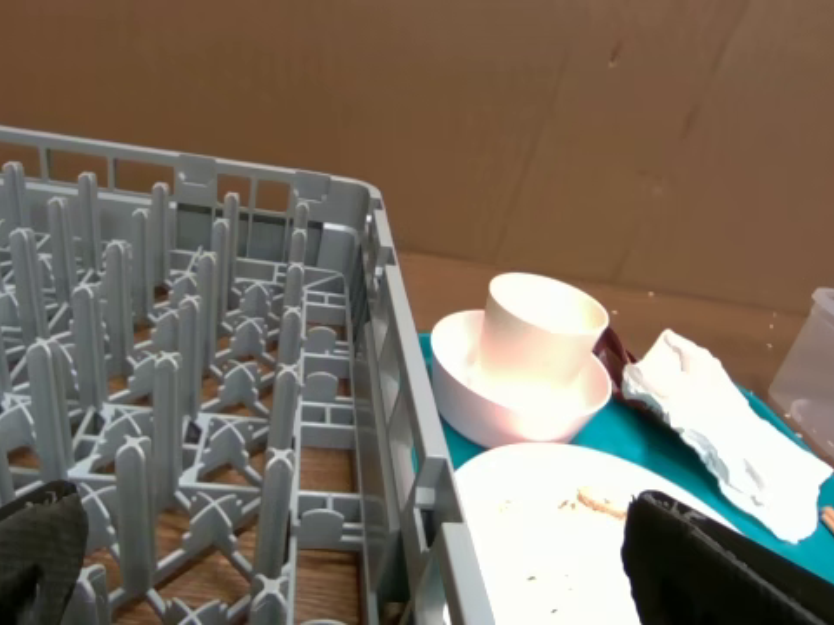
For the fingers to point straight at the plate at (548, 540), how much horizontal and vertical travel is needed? Right 101 millimetres, then down 165 millimetres
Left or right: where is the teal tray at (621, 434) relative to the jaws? Right
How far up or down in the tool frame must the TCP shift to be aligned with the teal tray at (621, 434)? Down 178 millimetres
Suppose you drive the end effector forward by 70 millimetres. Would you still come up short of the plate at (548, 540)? Yes
